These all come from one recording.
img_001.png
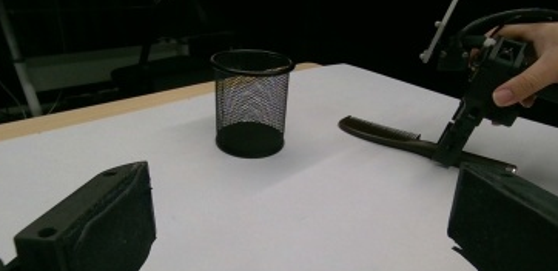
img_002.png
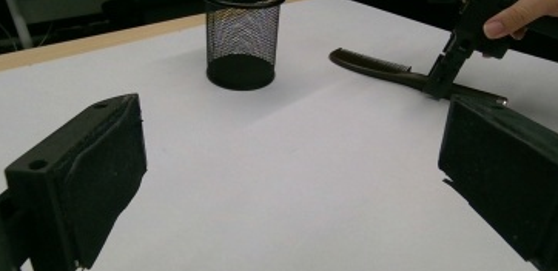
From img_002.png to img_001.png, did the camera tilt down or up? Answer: up
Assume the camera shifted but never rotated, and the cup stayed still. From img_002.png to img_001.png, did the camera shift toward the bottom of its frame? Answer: no
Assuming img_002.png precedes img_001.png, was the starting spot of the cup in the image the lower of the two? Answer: no
